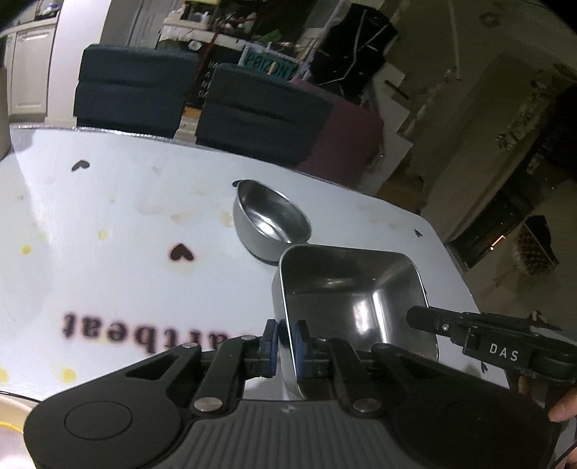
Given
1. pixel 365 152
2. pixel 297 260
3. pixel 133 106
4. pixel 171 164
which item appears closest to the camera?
pixel 297 260

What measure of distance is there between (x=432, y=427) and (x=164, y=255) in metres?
0.27

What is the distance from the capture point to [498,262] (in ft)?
5.75

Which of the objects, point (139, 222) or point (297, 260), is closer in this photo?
point (297, 260)

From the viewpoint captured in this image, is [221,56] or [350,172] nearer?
[221,56]

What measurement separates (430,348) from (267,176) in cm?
36.4

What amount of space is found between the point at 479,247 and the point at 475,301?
536mm

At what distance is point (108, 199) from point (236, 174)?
20.2cm

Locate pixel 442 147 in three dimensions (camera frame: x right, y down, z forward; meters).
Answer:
(1.562, -1.169, 2.220)

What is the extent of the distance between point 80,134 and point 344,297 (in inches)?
18.50

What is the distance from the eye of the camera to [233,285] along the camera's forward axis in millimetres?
272

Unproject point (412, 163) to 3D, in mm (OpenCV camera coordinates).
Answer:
(1259, -1005, 2382)

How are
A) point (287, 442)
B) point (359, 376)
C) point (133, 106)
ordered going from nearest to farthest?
point (287, 442) → point (359, 376) → point (133, 106)

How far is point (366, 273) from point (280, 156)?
0.72 m

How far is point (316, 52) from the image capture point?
4.337 ft

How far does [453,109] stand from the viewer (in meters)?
1.83

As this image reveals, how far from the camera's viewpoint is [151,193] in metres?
0.30

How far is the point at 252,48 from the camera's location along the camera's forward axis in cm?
131.2

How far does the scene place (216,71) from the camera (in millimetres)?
557

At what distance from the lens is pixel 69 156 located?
0.27m

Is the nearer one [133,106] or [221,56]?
[133,106]

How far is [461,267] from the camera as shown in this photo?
2232mm

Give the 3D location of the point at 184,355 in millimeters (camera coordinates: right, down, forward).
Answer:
(-32, 29, 76)
